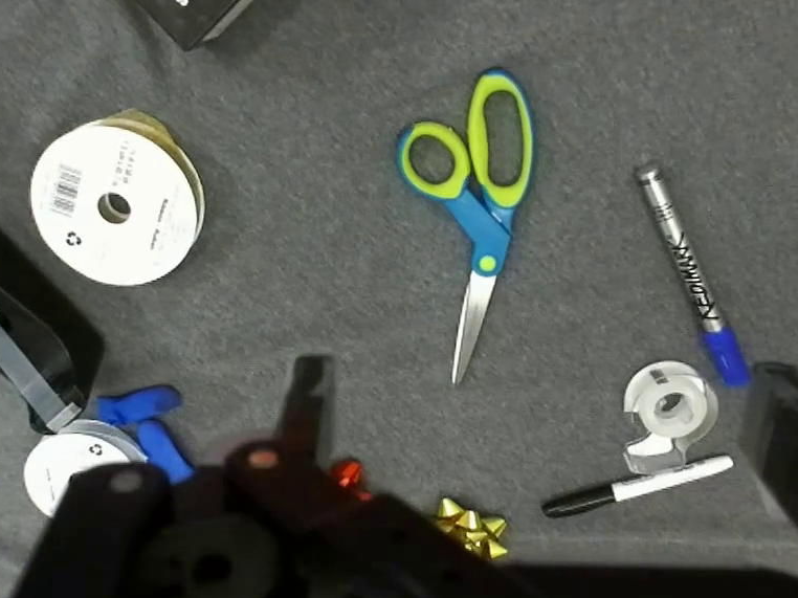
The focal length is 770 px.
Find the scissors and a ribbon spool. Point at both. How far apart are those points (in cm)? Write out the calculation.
Scissors: at (485, 216), depth ≈ 47.8 cm
Ribbon spool: at (117, 190), depth ≈ 46.4 cm
Gap across the image ≈ 22.4 cm
Depth gap = 47.8 − 46.4 = 1.4 cm
Total distance = √(gap across the image² + depth gap²) = √(22.4² + 1.4²) = 22.4 cm
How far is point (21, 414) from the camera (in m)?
0.552
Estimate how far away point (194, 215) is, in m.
0.470
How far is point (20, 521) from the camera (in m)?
0.587
